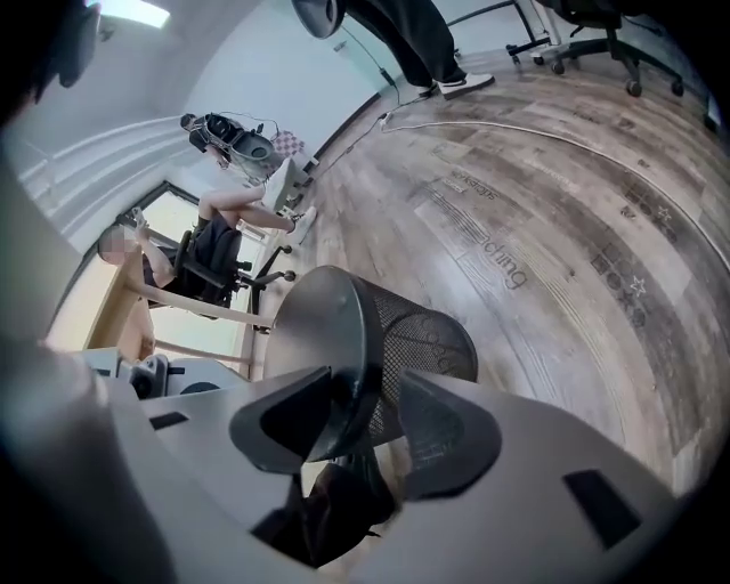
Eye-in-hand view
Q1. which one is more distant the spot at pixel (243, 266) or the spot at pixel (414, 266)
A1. The spot at pixel (243, 266).

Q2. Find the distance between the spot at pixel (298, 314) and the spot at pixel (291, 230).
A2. 1114 millimeters.

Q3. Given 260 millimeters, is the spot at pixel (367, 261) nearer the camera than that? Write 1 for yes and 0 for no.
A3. 0

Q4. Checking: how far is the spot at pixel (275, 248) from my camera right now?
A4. 1550 millimeters.

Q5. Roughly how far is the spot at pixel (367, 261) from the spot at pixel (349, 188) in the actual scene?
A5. 631 millimeters.

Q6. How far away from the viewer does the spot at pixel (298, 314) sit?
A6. 159 millimeters.

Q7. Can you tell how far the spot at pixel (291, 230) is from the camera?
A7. 1096 millimeters.

